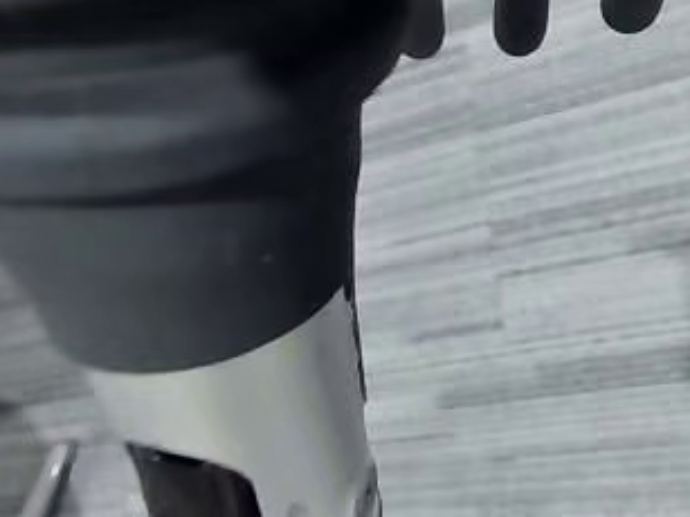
### Relative to the camera, is the surface at (610, 394) nearer than the surface at (351, 156)?
nope

### Depth estimate for the surface at (345, 394), please. A rough figure will do. Answer in a sentence.
The distance from the camera to the surface at (345, 394) is 76mm.

### Which lies at the greater depth: the surface at (529, 506) or the surface at (387, 255)? Answer in a sentence.
Of the pair the surface at (529, 506) and the surface at (387, 255), the one farther out is the surface at (387, 255).

### Which lies at the greater depth: the surface at (239, 513) or the surface at (459, 91)? Answer in a sentence.
Between the surface at (239, 513) and the surface at (459, 91), the more distant from the lens is the surface at (459, 91).

### So how far is the surface at (239, 513) from the surface at (459, 91)? A rough figure will do. Answer in a sentence.
Measured point to point, the surface at (239, 513) and the surface at (459, 91) are 620mm apart.

### Judging from the image, how far is the surface at (345, 394) from the surface at (610, 394)? A rough figure will do. Answer in a sentence.
The real-world distance between the surface at (345, 394) and the surface at (610, 394) is approximately 514mm.

